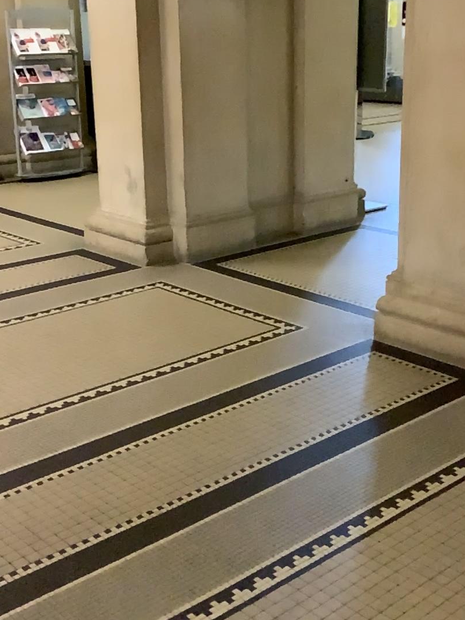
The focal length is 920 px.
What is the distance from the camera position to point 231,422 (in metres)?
3.64

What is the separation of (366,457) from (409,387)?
694 millimetres

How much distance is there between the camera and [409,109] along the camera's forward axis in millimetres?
4179

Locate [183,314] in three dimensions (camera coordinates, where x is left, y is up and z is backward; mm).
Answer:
(255, -20, -4887)

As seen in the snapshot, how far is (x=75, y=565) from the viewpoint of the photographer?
271 centimetres

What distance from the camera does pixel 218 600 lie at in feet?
8.29

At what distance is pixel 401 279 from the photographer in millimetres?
4427

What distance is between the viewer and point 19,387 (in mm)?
3995

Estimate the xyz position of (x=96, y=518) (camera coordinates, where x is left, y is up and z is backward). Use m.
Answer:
(0.43, -0.66, -2.97)

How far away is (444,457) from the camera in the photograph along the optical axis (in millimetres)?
3305

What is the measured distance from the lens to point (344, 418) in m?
3.65

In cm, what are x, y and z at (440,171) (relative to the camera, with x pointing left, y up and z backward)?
(-93, 62, -408)

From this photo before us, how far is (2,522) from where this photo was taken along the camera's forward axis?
2941mm
